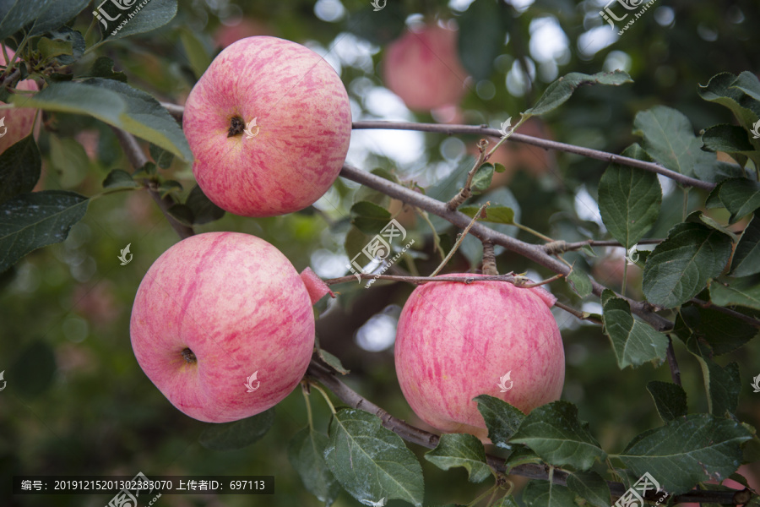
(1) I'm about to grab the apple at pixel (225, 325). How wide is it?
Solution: The apple at pixel (225, 325): about 8.2cm.
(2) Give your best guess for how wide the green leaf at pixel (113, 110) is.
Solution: I'd say 4.8cm.
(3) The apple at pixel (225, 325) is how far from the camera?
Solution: 30.1cm.
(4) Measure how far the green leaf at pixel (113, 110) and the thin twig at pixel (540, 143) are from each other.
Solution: Close to 21.7cm.
